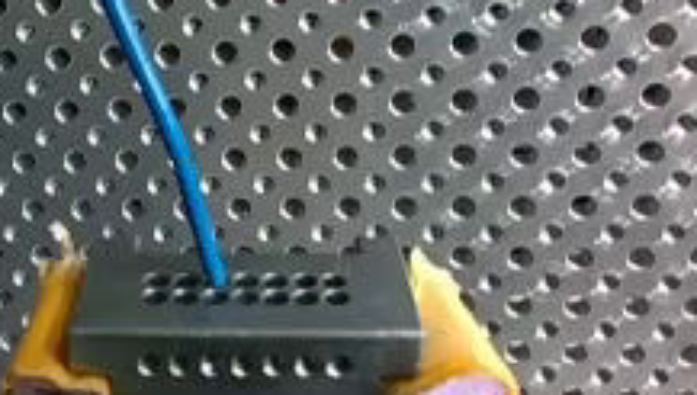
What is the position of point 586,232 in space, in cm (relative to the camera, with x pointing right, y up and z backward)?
(8.2, -1.2, -35.2)

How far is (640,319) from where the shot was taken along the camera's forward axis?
0.366m

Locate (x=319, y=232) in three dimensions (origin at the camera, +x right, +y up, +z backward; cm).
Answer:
(-1.1, -1.3, -36.0)

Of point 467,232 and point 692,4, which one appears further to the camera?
point 467,232

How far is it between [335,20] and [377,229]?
8.1 cm

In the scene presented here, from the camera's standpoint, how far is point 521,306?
371 mm

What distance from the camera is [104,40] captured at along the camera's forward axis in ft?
1.074

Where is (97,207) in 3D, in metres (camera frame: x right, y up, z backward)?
(-0.094, -0.004, -0.356)

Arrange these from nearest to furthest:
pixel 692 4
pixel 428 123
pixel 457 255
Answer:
pixel 692 4 → pixel 428 123 → pixel 457 255

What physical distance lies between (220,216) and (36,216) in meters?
0.072

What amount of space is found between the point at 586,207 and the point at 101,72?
17.7 cm

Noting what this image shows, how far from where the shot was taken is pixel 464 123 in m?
0.336

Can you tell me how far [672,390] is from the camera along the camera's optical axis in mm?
379

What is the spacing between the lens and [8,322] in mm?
382

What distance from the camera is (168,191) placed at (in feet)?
1.155

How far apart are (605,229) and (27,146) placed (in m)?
0.209

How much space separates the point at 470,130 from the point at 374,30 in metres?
0.048

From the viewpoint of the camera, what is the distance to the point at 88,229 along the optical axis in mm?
361

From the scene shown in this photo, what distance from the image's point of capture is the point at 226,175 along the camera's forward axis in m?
0.348

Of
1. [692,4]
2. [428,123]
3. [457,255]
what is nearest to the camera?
[692,4]

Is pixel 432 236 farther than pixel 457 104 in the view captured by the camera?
Yes

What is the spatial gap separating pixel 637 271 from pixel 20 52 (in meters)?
0.231
